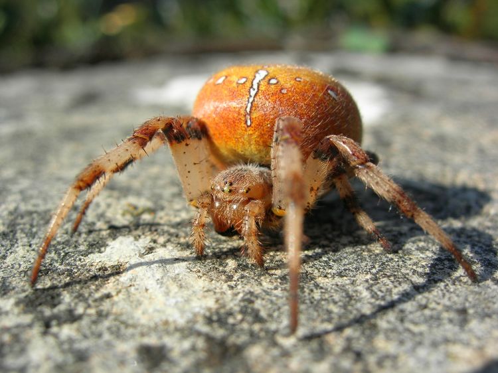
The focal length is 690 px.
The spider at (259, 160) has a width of 3 centimeters.
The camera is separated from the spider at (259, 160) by 5 centimeters.
